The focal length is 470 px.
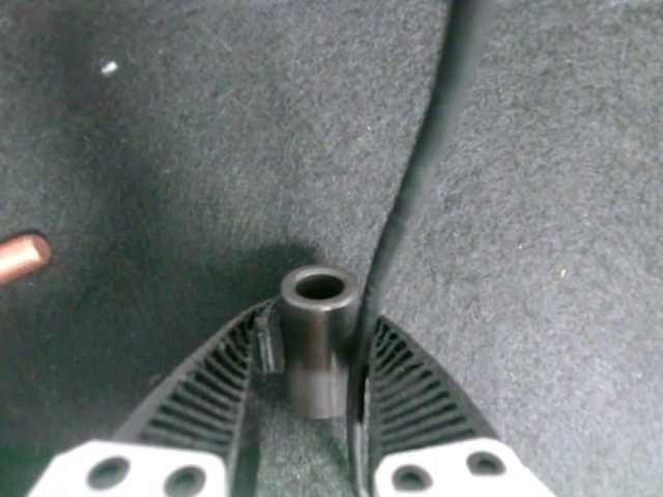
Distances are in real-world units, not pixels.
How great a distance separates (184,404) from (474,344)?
7.6cm

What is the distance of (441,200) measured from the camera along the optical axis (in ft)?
0.418

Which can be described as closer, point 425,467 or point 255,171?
point 425,467

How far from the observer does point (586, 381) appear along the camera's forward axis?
0.125 metres

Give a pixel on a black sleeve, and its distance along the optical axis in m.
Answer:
(316, 353), 0.109 m

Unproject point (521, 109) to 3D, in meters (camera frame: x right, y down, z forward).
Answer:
(0.048, -0.038, 0.127)

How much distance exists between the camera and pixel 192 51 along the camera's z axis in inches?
5.15

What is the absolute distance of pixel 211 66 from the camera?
0.131m

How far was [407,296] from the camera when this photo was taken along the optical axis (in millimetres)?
127

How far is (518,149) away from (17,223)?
0.140 metres

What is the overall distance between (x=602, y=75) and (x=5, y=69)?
0.167m

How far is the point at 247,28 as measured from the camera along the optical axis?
0.428 ft

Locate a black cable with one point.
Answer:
(435, 136)

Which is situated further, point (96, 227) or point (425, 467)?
point (96, 227)

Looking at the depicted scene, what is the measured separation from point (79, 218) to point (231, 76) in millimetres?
58

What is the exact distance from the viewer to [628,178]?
12.6 centimetres

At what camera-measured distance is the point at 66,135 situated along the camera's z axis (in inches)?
5.18

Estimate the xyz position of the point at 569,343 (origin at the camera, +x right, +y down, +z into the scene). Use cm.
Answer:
(6.0, 2.5, 12.5)
